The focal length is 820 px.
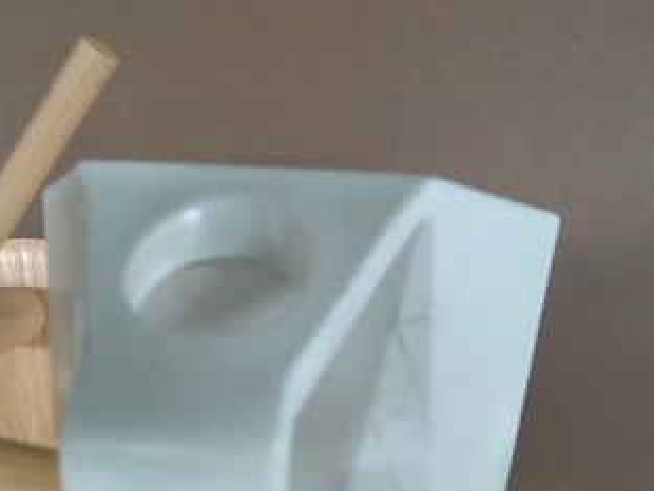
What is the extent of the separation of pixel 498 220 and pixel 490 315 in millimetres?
16

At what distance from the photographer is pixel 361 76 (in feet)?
1.24

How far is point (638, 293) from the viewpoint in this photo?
39.9cm

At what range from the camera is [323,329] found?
0.11 m

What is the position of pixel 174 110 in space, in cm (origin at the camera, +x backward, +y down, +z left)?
(-36.2, -5.7, 6.6)

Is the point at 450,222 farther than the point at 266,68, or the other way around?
the point at 266,68

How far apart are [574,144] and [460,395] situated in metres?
0.28

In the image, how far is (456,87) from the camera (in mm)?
386

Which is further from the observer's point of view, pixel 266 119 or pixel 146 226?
pixel 266 119

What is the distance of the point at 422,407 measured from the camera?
5.26 inches

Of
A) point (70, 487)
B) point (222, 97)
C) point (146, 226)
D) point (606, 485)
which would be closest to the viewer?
point (70, 487)

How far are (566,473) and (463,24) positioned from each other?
21.8 centimetres

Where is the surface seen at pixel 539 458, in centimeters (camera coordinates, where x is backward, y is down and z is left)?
(-38.7, 10.3, -10.3)

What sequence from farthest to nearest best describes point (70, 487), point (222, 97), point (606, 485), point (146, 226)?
1. point (606, 485)
2. point (222, 97)
3. point (146, 226)
4. point (70, 487)

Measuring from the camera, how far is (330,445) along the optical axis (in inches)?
5.13

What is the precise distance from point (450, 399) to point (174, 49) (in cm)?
26.6

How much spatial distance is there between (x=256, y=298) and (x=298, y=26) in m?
0.28

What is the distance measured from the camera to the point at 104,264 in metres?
0.11

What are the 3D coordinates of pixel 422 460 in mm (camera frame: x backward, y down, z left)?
(-135, 36, -16)

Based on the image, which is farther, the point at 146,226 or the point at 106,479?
the point at 146,226

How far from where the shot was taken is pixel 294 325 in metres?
0.11

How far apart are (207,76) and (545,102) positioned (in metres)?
0.16

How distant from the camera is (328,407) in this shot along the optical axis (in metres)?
0.13
